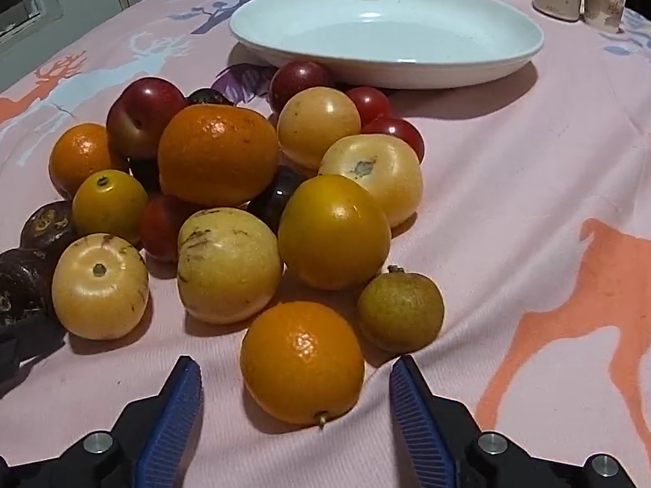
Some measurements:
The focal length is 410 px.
For a robot that picked up the white oval plate at pixel (392,33), which way would it carry it to reach the paper cup at pixel (597,3), left or right in the frame?
right
Determine if the paper cup at pixel (597,3) sits right or left of the small orange at pixel (300,352) in the picture.
right
As seen in the frame, should the small orange at pixel (300,352) be carried up or down to reach the white oval plate at pixel (392,33)?
up
Is the width of the small orange at pixel (300,352) too great for fingers that open to 0.087 m? Reply YES or NO.
NO
